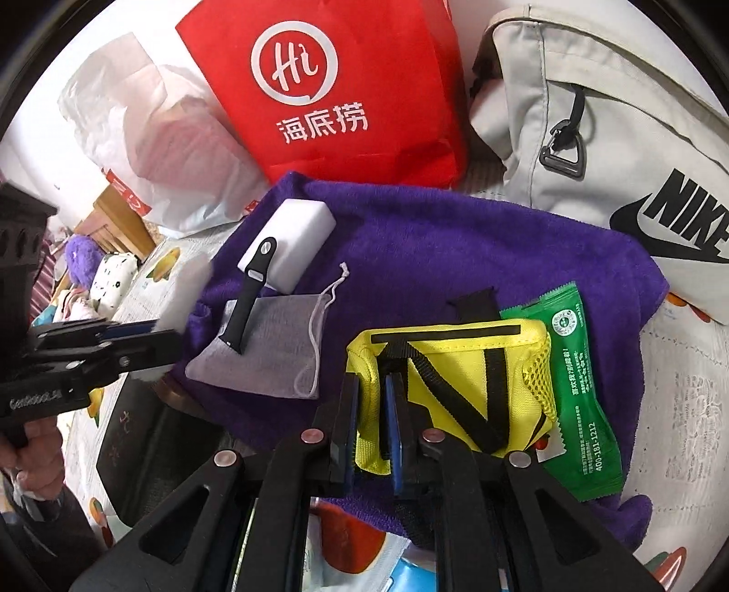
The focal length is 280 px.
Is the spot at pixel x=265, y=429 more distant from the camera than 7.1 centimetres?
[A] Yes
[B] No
[A] Yes
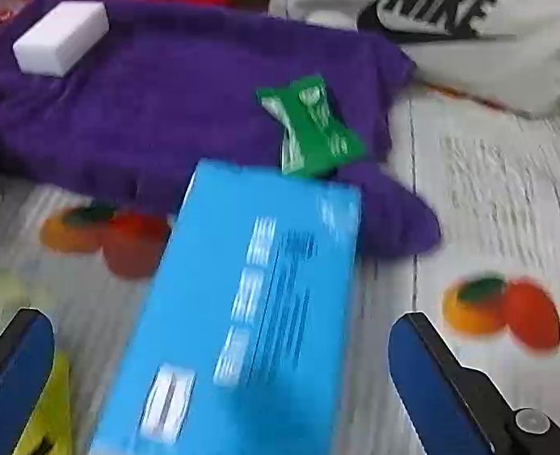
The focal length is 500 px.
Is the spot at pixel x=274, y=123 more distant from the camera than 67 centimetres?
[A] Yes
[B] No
[B] No
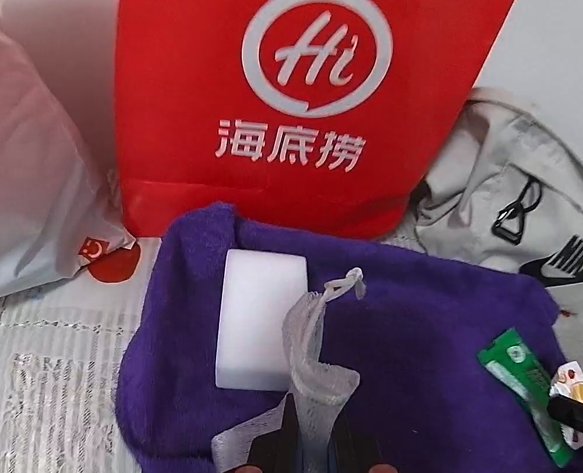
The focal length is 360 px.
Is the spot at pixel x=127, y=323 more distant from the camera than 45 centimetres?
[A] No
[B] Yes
[A] No
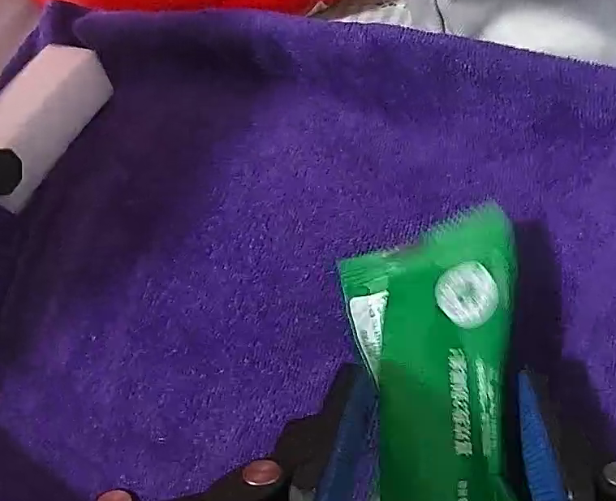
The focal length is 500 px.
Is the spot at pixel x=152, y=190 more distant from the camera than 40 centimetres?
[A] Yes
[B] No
[B] No
